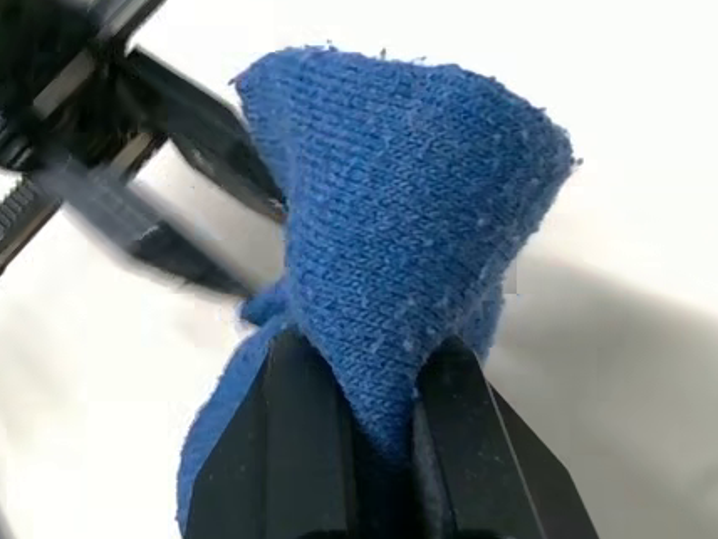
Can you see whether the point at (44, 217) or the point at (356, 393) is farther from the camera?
The point at (44, 217)
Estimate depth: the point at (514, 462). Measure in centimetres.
About 6.4 centimeters
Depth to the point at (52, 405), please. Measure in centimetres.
About 27.4 centimeters
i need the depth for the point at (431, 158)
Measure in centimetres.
About 6.9 centimeters
